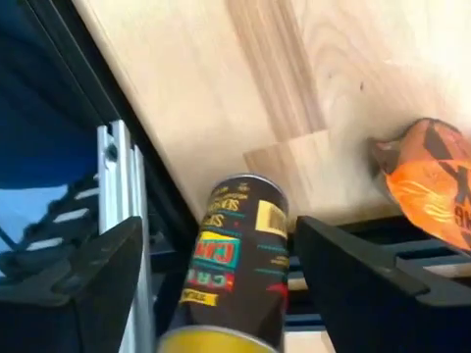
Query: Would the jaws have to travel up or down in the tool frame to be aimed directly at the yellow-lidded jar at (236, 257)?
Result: down
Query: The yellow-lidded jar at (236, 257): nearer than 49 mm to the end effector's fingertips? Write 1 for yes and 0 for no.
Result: 1
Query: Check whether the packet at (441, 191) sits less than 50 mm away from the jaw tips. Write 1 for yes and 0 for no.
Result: 0
